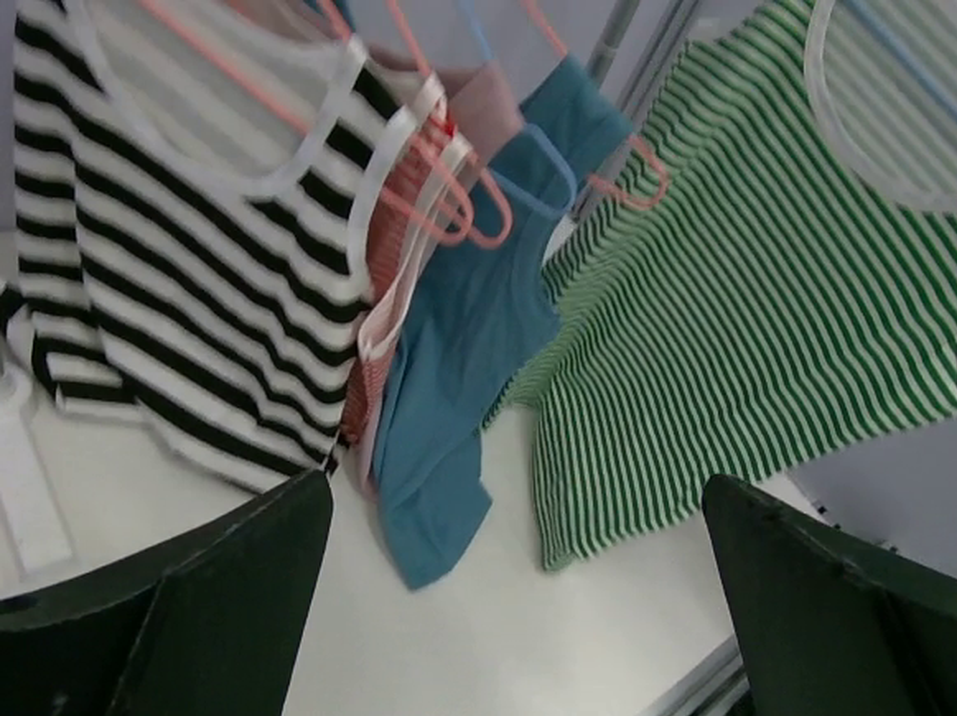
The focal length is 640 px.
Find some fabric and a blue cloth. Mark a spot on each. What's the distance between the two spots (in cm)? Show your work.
Fabric: pixel (807, 303), depth ~ 46.2 cm
Blue cloth: pixel (481, 316), depth ~ 57.3 cm
Gap across the image ~ 24.4 cm
Depth gap = 57.3 - 46.2 = 11.1 cm
Total distance = sqrt(gap across the image**2 + depth gap**2) = sqrt(24.4**2 + 11.1**2) = 26.8 cm
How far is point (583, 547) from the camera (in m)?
0.604
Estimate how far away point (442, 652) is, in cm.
55.4
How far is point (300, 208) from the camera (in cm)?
41.7
